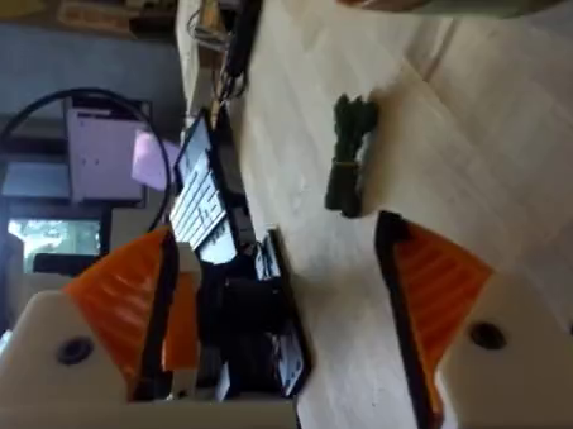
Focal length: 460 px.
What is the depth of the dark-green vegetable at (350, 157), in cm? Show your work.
Physical size: about 10.0 cm
Edges: (344, 215), (357, 98)
Apparent size = sqrt((357 - 344)^2 + (215 - 98)^2) = 118 px
Depth = focal length * physical size / apparent size = 460 * 10.0 / 118 = 39.0 cm
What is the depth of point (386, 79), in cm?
38.4
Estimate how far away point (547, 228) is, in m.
0.231
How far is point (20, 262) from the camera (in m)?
0.379
